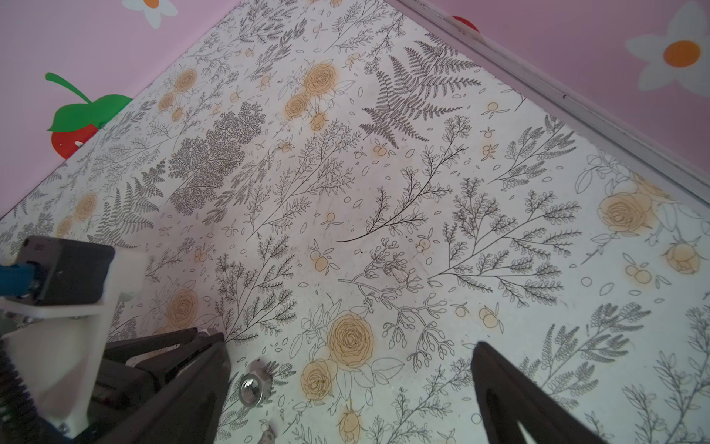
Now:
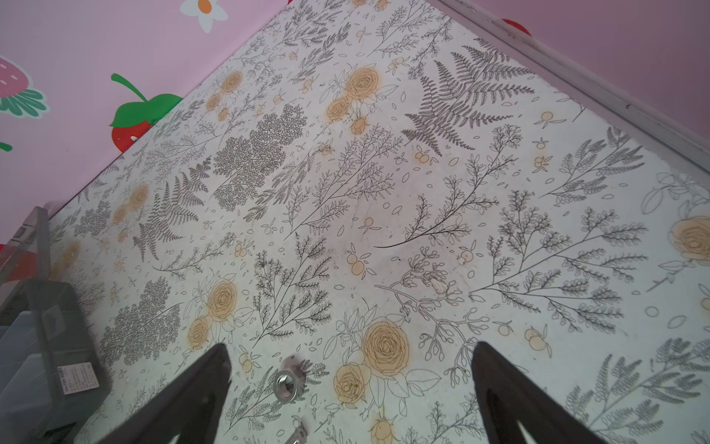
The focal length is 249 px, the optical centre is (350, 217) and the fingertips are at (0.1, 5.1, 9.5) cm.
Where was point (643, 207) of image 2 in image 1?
[577, 187]
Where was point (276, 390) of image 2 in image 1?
[242, 395]
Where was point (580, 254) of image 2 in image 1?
[525, 233]
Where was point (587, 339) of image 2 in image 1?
[533, 312]
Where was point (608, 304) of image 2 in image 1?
[550, 278]
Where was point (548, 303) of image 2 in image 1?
[498, 282]
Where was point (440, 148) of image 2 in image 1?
[397, 140]
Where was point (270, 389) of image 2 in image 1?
[236, 396]
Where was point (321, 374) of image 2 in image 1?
[287, 374]
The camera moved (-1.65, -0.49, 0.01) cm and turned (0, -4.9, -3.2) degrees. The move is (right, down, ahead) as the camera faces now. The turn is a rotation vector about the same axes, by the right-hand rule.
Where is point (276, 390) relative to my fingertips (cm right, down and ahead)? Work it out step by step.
Same point in image 1: (242, 395)
Lens distortion: small
With the camera's turn undone = (242, 395) rotated by (0, 4.9, 3.2) degrees = (257, 383)
Shift in x = 257 - 276 = -19 px
Pixels from centre = 257 - 350 = -93 px
Depth = (focal length * move right - pixels from centre * move ahead) / shift = (249 * (-1.65) - (-93) * 0.01) / (-19) = (-410.85 - (-0.93)) / (-19) = -409.92 / (-19) = 21.6 cm
Right of the camera ≈ -6.4 cm
Down from the camera ≈ 14.0 cm
Offset = (right, down, depth) - fingertips = (-6.4, 14.0, 21.6) - (0.1, 5.1, 9.5) = (-6.5, 8.9, 12.1) cm
Is that point where the fingertips would close? no
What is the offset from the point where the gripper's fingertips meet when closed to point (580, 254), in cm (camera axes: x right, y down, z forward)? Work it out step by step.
Same point in image 1: (525, 233)
Lens distortion: small
With the camera's turn undone = (525, 233) rotated by (0, 4.9, 3.2) degrees = (558, 245)
Shift in x = 558 - 580 = -22 px
Pixels from centre = 558 - 350 = 208 px
Depth = (focal length * move right - pixels from centre * move ahead) / shift = (249 * (-1.65) - 208 * 0.01) / (-22) = (-410.85 - 2.08) / (-22) = -412.93 / (-22) = 18.8 cm
Right of the camera ≈ 17.4 cm
Down from the camera ≈ 2.6 cm
Offset = (right, down, depth) - fingertips = (17.4, 2.6, 18.8) - (0.1, 5.1, 9.5) = (17.3, -2.5, 9.3) cm
Is that point where the fingertips would close? no
